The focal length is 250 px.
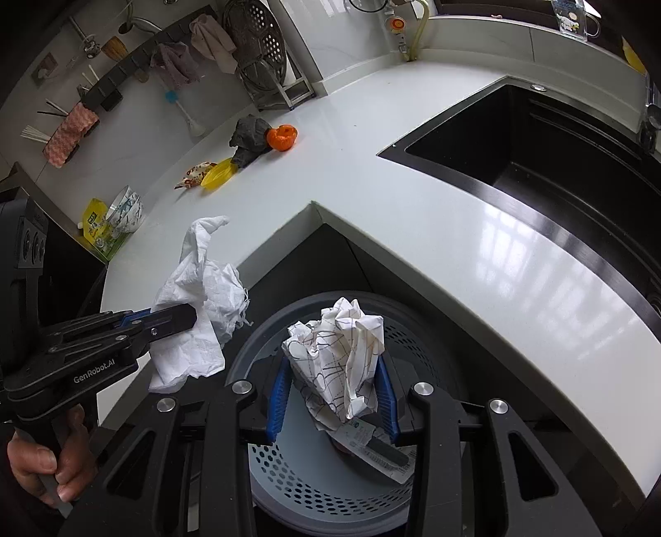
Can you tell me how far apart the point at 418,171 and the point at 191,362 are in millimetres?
263

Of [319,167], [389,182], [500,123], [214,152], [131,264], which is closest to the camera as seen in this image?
[389,182]

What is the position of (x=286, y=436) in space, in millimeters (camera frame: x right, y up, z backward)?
(-67, -228, -320)

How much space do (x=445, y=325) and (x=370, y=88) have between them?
0.498m

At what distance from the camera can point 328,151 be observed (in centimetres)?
31.5

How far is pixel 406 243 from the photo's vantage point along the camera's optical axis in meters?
0.192

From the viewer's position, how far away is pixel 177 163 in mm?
587

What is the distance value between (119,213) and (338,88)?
0.635m

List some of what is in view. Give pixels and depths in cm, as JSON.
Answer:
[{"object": "patterned wrapper", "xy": [343, 351], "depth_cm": 9.3}, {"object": "bin", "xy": [313, 488], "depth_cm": 24.4}]

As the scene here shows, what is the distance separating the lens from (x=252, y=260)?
26.4 cm

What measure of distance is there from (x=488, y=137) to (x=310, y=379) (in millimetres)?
476

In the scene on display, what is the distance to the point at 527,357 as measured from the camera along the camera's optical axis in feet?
0.378

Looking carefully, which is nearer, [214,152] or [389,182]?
[389,182]

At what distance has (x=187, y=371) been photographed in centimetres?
14.7

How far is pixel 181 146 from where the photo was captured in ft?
1.868

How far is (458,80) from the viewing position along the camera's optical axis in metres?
0.336

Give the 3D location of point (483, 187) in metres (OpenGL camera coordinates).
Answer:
(0.138, 0.086, -0.190)

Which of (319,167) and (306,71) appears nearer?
(319,167)
